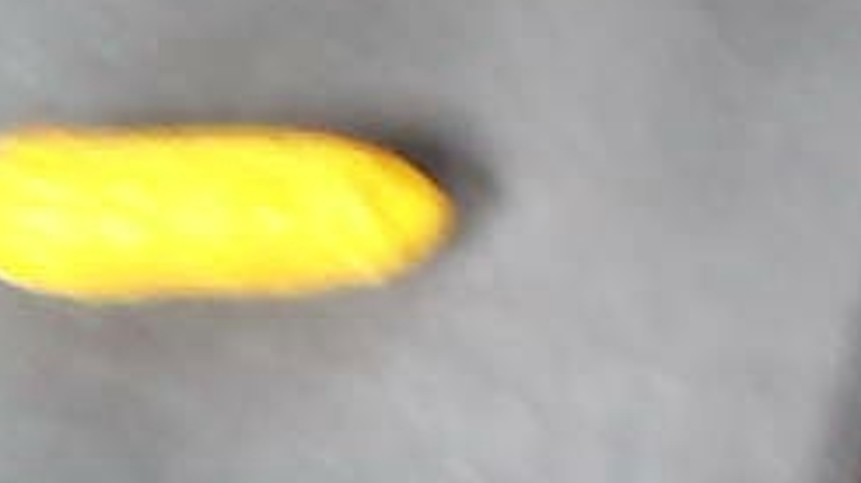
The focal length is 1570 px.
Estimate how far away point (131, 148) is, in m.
0.40
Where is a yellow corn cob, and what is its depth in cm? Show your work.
Pixel: (64, 211)
Edges: (203, 127), (203, 292)
Size in the image = 292 − 127 = 165 px
Actual size ≈ 4.1 cm
Distance from the camera = focal length × actual size / size in the image = 1570 × 4.1 / 165 = 39.0 cm
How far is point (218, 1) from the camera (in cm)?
44.6
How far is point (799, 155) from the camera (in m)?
0.38
